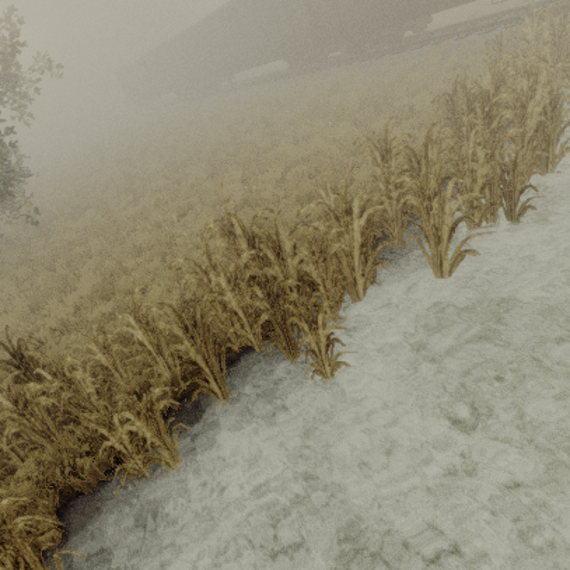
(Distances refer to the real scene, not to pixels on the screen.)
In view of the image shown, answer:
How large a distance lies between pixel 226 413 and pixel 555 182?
6822 millimetres

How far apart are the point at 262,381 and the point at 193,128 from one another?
21614 millimetres

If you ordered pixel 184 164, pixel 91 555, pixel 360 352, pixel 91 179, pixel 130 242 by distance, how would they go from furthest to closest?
pixel 91 179 > pixel 184 164 > pixel 130 242 > pixel 360 352 > pixel 91 555

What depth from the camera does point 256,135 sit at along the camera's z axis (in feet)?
55.8

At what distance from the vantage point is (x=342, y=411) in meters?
5.31

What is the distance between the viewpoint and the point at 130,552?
4404mm

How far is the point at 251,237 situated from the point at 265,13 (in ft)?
77.3

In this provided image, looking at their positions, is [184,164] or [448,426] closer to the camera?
[448,426]

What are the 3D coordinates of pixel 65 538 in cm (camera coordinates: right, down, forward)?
(-249, 286, 466)

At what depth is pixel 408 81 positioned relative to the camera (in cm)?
1604

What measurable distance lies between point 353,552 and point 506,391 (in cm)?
239

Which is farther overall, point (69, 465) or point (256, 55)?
point (256, 55)

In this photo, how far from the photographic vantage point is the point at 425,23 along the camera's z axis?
20.9 metres

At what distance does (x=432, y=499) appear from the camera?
14.0 ft

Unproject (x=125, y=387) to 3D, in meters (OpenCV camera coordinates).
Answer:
(-2.26, 1.45, 6.02)

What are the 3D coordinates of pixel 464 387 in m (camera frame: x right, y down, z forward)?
(1.97, 1.16, 5.22)

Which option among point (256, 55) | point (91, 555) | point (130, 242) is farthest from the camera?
point (256, 55)

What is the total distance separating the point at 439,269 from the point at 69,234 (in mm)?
11801

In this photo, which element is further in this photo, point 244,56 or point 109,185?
point 244,56

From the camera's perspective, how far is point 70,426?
5084 mm

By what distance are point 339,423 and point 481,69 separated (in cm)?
1230

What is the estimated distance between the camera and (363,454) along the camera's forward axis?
480 centimetres
